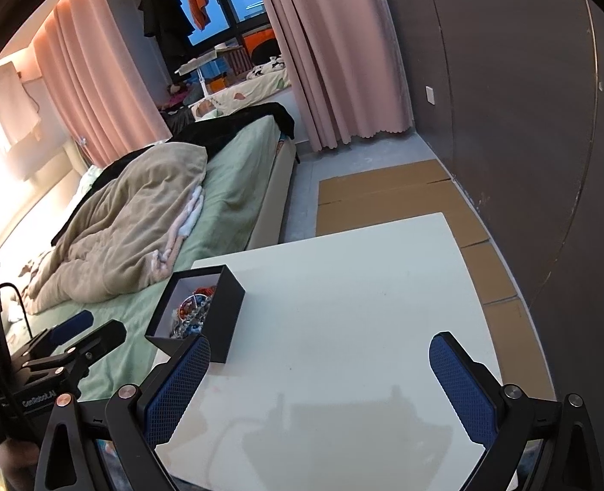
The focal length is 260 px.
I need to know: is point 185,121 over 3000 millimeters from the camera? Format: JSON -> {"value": false}
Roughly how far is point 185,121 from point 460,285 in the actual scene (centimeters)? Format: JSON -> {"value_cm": 199}
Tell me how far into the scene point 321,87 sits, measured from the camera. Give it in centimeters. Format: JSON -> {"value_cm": 138}
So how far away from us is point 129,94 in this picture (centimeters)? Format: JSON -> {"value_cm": 140}
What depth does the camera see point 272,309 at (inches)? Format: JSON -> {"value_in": 13}
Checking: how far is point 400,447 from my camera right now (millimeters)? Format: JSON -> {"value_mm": 168}
